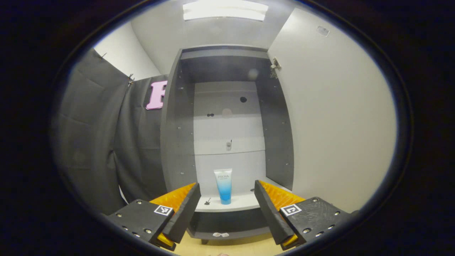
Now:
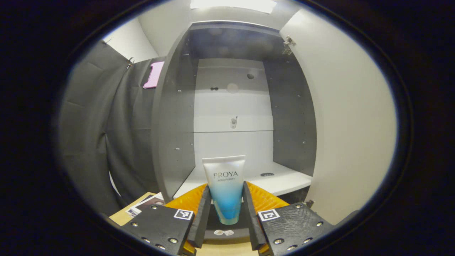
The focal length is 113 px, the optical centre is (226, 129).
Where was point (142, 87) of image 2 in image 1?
[145, 108]
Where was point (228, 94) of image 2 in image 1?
[223, 119]
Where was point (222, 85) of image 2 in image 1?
[217, 110]
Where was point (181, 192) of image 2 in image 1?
hidden
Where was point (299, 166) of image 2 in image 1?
[285, 181]
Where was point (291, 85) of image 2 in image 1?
[278, 112]
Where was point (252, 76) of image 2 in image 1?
[245, 99]
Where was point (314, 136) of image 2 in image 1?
[294, 160]
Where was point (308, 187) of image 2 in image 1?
hidden
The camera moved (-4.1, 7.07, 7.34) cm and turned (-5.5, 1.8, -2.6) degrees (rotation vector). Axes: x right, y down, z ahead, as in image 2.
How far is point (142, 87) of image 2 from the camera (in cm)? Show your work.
In image 1: (145, 108)
Lens distortion: too large to triangulate
Depth by eye ≈ 69.3 cm
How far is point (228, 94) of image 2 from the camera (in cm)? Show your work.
In image 1: (223, 119)
Lens distortion: too large to triangulate
Depth by eye ≈ 51.5 cm
